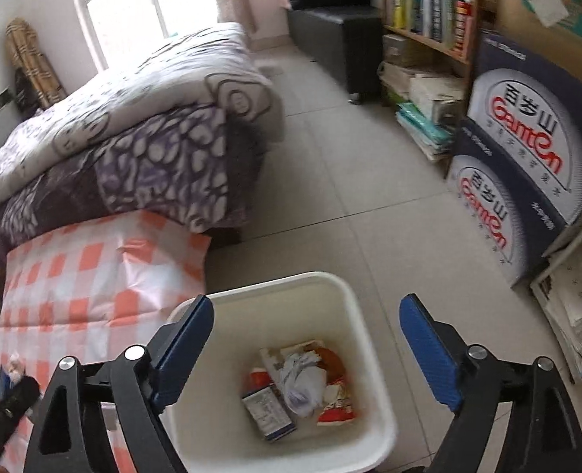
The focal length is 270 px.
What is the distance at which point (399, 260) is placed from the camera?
1.912ft

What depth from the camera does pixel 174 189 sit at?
1.417ft

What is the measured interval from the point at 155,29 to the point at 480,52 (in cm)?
254.5

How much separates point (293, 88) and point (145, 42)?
177.6 centimetres

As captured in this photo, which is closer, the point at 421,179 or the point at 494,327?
the point at 494,327

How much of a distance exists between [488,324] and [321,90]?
1206 mm

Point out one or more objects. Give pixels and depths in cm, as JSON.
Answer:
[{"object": "trash bin", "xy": [351, 299], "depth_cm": 27.4}]

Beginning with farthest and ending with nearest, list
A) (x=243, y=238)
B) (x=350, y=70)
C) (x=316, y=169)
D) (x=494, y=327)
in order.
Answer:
(x=350, y=70) → (x=316, y=169) → (x=243, y=238) → (x=494, y=327)

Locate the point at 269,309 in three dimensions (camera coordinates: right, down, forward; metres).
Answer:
(-0.028, 0.094, 0.334)

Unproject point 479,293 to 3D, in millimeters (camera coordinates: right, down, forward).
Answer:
(428, 135, 489)

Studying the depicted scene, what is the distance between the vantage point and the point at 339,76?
3.273ft

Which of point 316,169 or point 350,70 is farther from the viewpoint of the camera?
point 350,70

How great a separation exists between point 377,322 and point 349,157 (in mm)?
535

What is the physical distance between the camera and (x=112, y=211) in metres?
0.465

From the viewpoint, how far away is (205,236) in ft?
1.703

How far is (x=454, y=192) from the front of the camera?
651 millimetres

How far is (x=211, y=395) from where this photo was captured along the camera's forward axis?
0.322m

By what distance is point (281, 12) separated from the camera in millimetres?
1679
